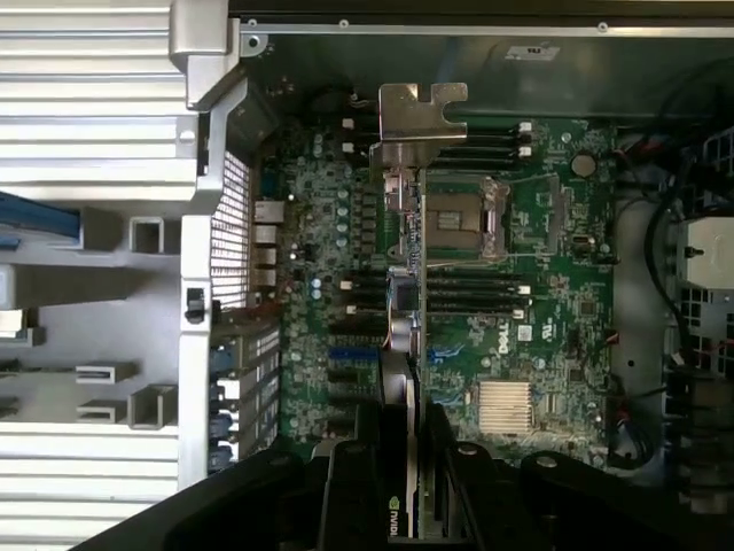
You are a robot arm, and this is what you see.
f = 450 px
If I'm looking through this camera, how far away is the motherboard at pixel (551, 333)? Round it. Write numbers in words. If it isn't there, say "NOT_FOUND".
fifteen inches
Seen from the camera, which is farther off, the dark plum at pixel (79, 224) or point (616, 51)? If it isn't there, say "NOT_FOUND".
NOT_FOUND
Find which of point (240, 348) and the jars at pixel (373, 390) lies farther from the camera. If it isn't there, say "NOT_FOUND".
NOT_FOUND
Find the gpu and give the pixel. If it isn't there, say "NOT_FOUND".
(405, 344)
